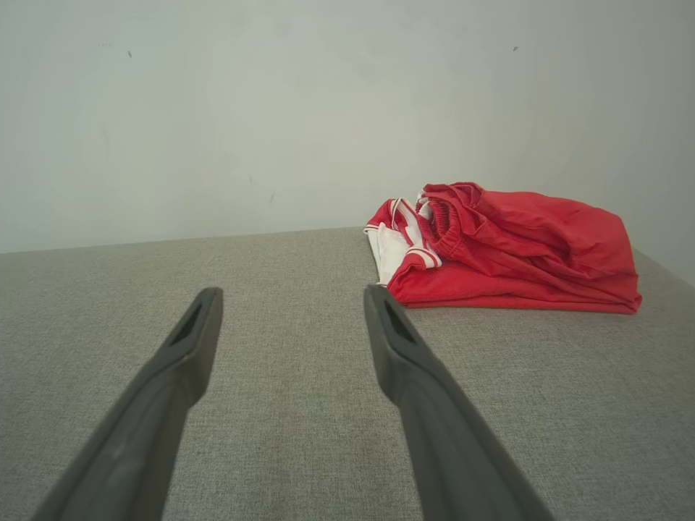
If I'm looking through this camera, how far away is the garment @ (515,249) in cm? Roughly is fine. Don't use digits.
twenty-nine centimetres
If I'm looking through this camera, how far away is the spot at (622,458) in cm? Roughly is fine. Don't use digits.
twenty centimetres
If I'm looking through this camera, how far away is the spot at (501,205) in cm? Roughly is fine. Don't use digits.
twenty-nine centimetres
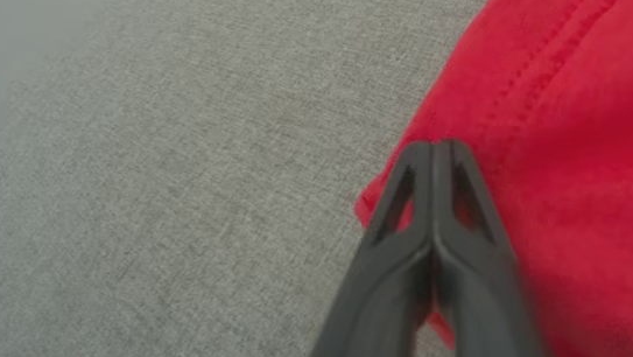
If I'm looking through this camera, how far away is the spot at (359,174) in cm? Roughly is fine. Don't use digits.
fifteen centimetres
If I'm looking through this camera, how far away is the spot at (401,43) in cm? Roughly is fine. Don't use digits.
seventeen centimetres
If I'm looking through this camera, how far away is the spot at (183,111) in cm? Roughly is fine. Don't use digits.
twenty centimetres
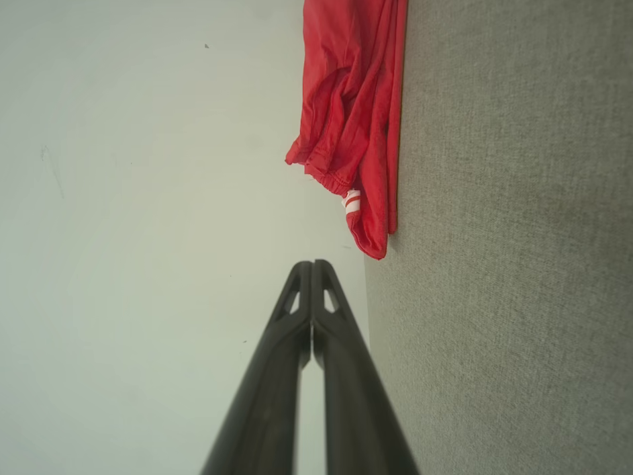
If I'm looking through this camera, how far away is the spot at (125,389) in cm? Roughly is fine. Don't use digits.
sixty-seven centimetres
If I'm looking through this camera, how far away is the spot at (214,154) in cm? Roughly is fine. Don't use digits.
fifty-two centimetres
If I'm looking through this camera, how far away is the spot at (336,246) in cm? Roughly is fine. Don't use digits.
sixty-two centimetres
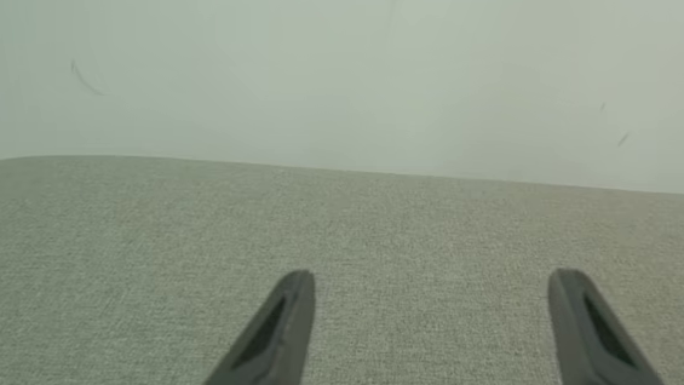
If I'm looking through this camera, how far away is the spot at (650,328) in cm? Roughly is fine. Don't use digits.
twenty-six centimetres
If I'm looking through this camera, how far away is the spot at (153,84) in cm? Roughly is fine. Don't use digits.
fifty-nine centimetres
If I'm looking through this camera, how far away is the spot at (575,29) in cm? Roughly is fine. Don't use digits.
fifty-four centimetres
